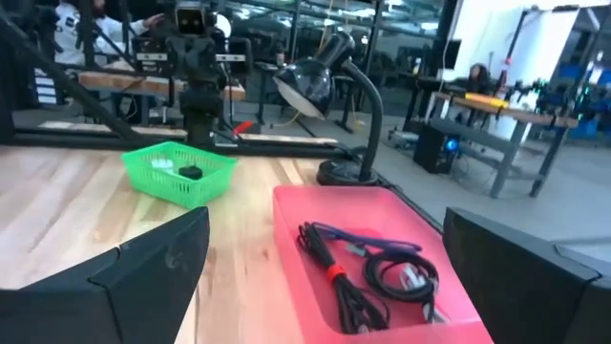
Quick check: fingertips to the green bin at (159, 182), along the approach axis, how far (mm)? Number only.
353
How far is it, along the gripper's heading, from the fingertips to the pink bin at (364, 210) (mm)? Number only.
343
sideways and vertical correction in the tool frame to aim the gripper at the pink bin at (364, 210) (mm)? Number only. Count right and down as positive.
83, 174
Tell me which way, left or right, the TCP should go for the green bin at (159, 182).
left
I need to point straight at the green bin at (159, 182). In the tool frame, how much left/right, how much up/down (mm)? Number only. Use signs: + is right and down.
-237, 130
